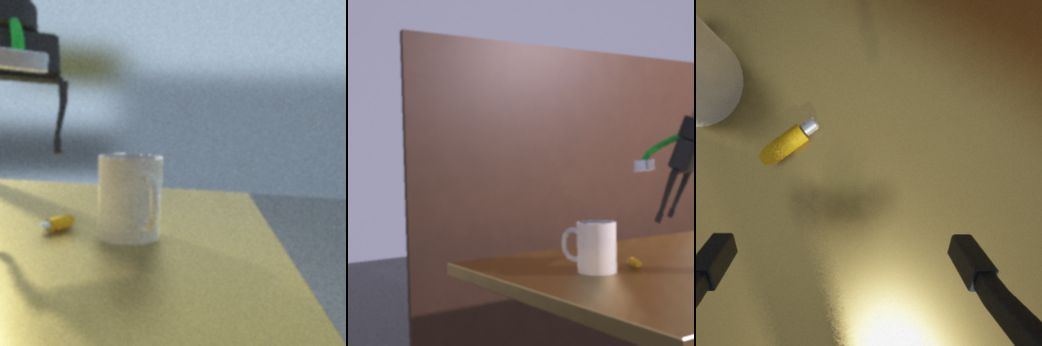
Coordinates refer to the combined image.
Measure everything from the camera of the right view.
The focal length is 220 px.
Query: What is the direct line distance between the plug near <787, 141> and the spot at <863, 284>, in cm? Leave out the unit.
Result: 14.5
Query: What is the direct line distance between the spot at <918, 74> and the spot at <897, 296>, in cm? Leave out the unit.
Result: 20.3
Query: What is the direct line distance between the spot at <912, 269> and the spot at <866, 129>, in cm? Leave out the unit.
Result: 13.4
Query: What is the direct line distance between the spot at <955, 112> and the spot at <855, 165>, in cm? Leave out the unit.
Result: 10.0
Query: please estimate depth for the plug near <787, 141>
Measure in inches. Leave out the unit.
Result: 6.9
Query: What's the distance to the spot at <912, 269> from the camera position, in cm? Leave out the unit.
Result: 21.1
